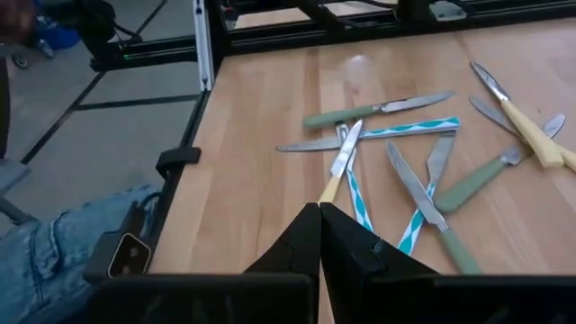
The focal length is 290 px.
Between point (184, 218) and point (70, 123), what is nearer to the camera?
point (184, 218)

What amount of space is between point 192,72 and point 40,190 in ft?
4.158

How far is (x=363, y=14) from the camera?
0.549m

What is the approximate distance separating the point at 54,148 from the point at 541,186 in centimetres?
246.5

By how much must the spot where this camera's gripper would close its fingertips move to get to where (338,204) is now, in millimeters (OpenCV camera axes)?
(41, 27, 205)

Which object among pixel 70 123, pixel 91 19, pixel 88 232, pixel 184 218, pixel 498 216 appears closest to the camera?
pixel 498 216

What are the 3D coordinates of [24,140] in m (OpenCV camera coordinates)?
(-1.892, -0.154, 2.053)

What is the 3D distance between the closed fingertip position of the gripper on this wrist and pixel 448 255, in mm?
213

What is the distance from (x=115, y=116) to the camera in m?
2.066

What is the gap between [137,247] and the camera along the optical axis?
0.930 ft

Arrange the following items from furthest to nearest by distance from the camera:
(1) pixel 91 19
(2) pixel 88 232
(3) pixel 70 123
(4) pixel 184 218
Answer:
(3) pixel 70 123, (1) pixel 91 19, (2) pixel 88 232, (4) pixel 184 218

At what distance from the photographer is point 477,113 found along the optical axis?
0.370 metres

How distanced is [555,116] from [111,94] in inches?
104.79

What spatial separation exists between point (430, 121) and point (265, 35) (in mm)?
364

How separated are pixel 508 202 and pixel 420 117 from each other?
143 mm

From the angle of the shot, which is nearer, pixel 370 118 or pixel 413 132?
pixel 413 132

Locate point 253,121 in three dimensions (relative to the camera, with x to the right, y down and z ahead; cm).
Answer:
(-5.4, -6.0, 42.6)

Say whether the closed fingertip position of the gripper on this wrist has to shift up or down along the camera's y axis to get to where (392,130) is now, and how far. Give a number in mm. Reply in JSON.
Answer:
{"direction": "up", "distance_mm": 59}

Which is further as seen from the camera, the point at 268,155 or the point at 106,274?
the point at 268,155

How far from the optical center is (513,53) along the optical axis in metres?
0.439

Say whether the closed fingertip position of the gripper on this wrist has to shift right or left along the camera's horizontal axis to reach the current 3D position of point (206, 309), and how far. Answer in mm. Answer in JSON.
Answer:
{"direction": "left", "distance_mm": 21}

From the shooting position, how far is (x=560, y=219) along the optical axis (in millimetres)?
268

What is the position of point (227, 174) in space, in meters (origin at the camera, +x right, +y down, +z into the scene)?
(-0.080, 0.015, 0.367)

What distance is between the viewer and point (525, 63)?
0.420 meters

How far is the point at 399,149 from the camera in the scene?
13.81 inches

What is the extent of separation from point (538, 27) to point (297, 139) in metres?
0.447

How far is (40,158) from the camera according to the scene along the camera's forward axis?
1.881 meters
